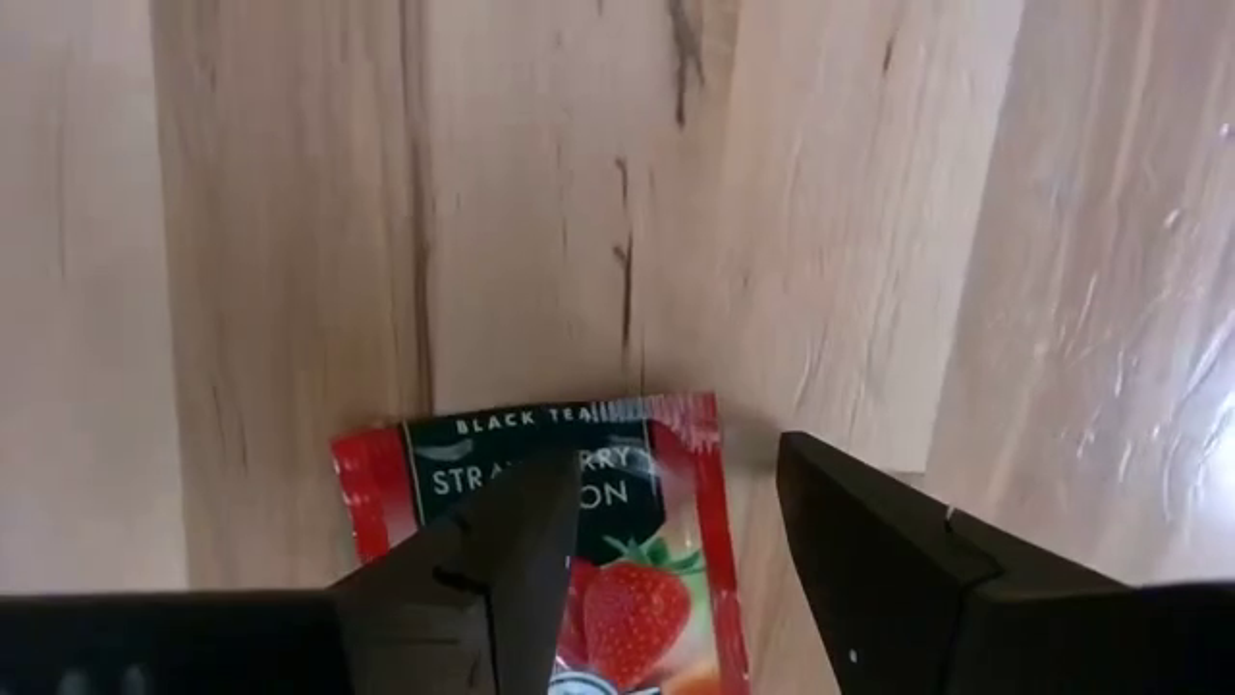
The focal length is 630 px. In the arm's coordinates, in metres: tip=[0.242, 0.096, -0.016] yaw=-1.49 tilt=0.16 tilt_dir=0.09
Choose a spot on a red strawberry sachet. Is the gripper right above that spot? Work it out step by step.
Red strawberry sachet: pixel (633, 612)
Spot straight below the gripper: (689, 453)
Error right in the picture ≈ -0.010 m
Error up in the picture ≈ -0.026 m
Picture right, in the arm's axes = (cos(yaw), sin(yaw)) = (cos(-1.49), sin(-1.49)) = (0.081, -0.997)
Picture up, in the arm's axes = (-sin(yaw), cos(yaw)) = (0.997, 0.081)
Move = error right · picture right + error up · picture up = -0.010 · (0.081, -0.997) + (-0.026) · (0.997, 0.081) = (-0.027, 0.008) m
Target = tip + move = (0.242, 0.096) + (-0.027, 0.008) = (0.215, 0.104) m
Distance to move = √((-0.027)² + 0.008²) = 0.028 m
Lined up (within 0.02 m)? 0.028 ≥ 0.02, so no
